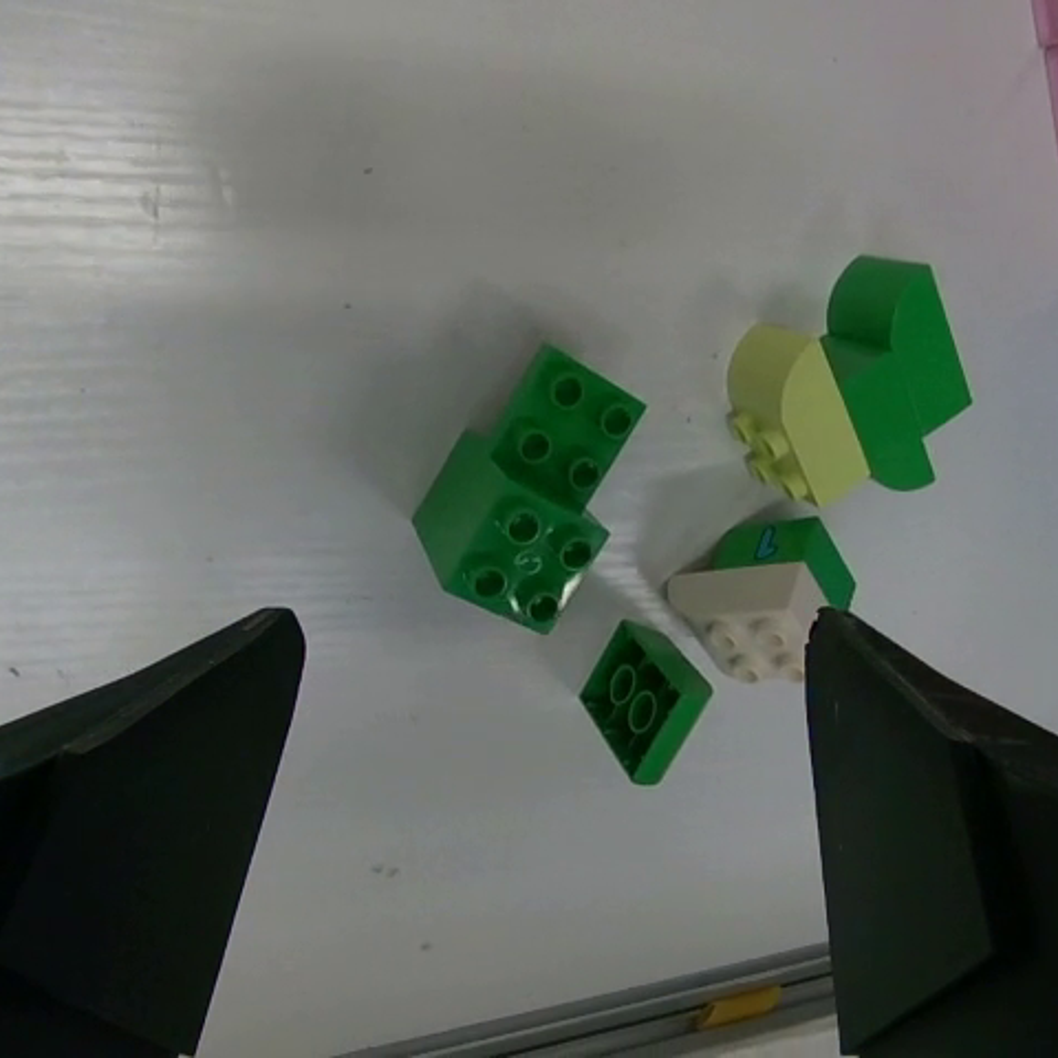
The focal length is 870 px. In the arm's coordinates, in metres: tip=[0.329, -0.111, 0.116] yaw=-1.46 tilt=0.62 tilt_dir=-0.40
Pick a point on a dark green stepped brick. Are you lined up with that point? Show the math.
Dark green stepped brick: at (642, 695)
Where the gripper would land if lowered straight down: (413, 472)
Gap right in the image ≈ 0.062 m
Gap up in the image ≈ -0.069 m
Image right, in the arm's axes = (cos(yaw), sin(yaw)) = (cos(-1.46), sin(-1.46)) = (0.111, -0.994)
Image up, in the arm's axes = (-sin(yaw), cos(yaw)) = (0.994, 0.111)
Move = gap right · image right + gap up · image up = 0.062 · (0.111, -0.994) + (-0.069) · (0.994, 0.111) = (-0.062, -0.069) m
New position = tip + move = (0.329, -0.111) + (-0.062, -0.069) = (0.267, -0.180) m
Length of the move = √((-0.062)² + (-0.069)²) = 0.093 m
Lined up (within 0.02 m)? 0.093 ≥ 0.02, so no
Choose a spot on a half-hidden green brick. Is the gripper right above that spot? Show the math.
Half-hidden green brick: at (565, 428)
Where the gripper would land if lowered straight down: (413, 472)
Gap right in the image ≈ 0.034 m
Gap up in the image ≈ 0.016 m
Image right, in the arm's axes = (cos(yaw), sin(yaw)) = (cos(-1.46), sin(-1.46)) = (0.111, -0.994)
Image up, in the arm's axes = (-sin(yaw), cos(yaw)) = (0.994, 0.111)
Move = gap right · image right + gap up · image up = 0.034 · (0.111, -0.994) + 0.016 · (0.994, 0.111) = (0.020, -0.032) m
New position = tip + move = (0.329, -0.111) + (0.020, -0.032) = (0.349, -0.143) m
Length of the move = √(0.020² + (-0.032)²) = 0.038 m
Lined up (within 0.02 m)? 0.038 ≥ 0.02, so no
